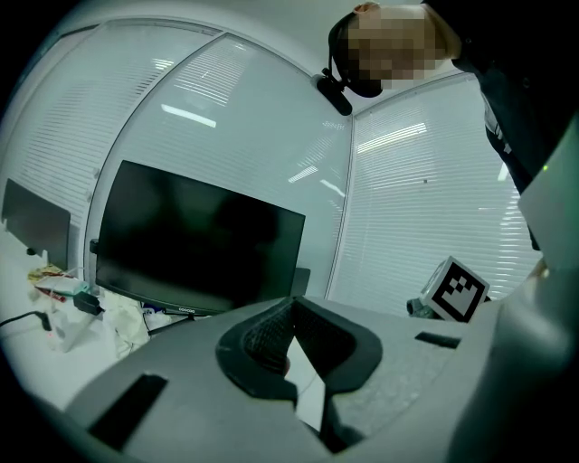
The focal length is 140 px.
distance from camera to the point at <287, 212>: 44.0 centimeters
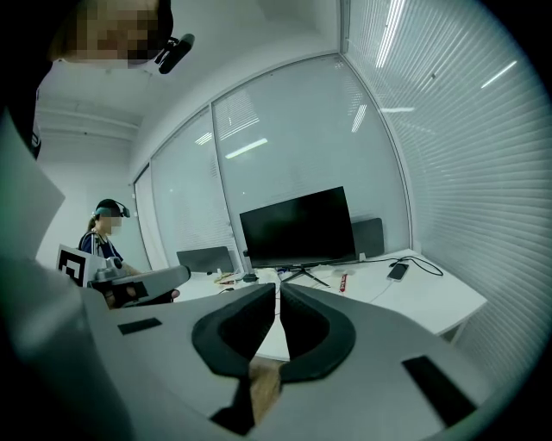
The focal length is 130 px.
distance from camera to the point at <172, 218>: 123.5 centimeters
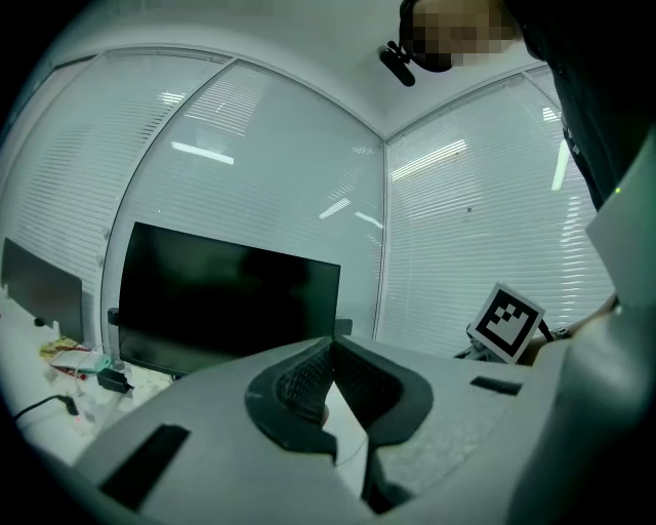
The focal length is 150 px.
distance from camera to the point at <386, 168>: 100.3 centimeters
